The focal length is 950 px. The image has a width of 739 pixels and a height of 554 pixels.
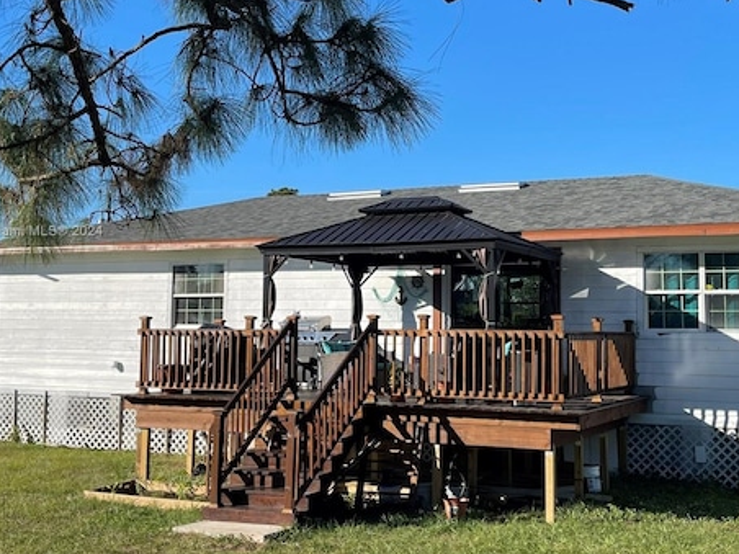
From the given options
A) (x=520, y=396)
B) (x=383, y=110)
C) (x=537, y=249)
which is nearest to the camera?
(x=383, y=110)

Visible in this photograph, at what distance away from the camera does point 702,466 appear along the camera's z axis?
39.7 feet

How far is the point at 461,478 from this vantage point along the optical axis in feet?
35.2

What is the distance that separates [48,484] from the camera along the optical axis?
470 inches

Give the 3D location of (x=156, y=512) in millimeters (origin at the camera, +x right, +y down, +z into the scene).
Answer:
(-2213, 2444, 10156)

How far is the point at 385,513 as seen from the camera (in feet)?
32.8

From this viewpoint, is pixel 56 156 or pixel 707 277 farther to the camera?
pixel 707 277

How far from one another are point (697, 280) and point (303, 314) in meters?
5.86

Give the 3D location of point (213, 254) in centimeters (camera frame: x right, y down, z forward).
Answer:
(-251, -37, 1547)

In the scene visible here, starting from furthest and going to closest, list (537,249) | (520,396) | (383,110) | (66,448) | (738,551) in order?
(66,448)
(537,249)
(520,396)
(738,551)
(383,110)

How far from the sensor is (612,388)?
11226mm

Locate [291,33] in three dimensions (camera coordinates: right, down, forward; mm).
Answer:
(-468, -1468, 5702)

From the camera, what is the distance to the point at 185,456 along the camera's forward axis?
592 inches

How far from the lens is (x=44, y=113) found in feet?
18.8

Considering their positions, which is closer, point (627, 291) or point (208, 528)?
point (208, 528)

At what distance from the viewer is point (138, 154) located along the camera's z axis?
6117 mm

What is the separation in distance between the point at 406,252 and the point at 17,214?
19.6 feet

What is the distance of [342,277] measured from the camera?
14539 millimetres

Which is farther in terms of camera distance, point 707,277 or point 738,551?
point 707,277

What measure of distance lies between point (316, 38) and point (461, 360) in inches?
200

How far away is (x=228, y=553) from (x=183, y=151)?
3793 millimetres

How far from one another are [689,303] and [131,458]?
8341 millimetres

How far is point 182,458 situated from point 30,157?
32.4 feet
